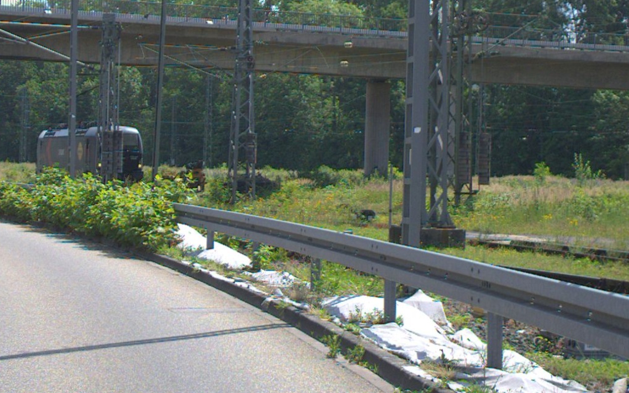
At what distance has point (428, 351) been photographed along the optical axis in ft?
50.8

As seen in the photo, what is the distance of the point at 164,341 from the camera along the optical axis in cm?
1726

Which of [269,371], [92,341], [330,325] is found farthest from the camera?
[330,325]

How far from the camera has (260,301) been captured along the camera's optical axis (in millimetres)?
22182

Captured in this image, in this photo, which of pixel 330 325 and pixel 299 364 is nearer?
pixel 299 364

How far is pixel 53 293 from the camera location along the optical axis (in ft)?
76.0

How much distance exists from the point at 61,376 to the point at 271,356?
2129mm

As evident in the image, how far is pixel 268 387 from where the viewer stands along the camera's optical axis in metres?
13.9

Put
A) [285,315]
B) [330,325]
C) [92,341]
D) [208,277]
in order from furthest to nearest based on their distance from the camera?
[208,277], [285,315], [330,325], [92,341]

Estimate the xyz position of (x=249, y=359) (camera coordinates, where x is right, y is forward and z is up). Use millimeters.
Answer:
(-486, 15769, -1211)

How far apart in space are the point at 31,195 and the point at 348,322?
1216 inches

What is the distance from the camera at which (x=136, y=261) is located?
97.6 feet

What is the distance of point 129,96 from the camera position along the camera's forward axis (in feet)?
251

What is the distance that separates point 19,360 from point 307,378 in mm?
2338

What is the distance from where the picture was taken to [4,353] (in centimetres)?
1606

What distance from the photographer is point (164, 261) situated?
97.6 feet

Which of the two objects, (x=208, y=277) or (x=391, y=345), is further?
(x=208, y=277)

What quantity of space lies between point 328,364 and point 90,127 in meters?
35.1

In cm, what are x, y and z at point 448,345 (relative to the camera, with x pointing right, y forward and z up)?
(106, 1676, -117)

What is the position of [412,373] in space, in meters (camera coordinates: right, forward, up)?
(0.66, 14.28, -1.18)

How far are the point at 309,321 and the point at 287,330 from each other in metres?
0.96

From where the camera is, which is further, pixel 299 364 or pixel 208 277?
pixel 208 277

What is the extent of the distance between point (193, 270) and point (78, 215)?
14761mm
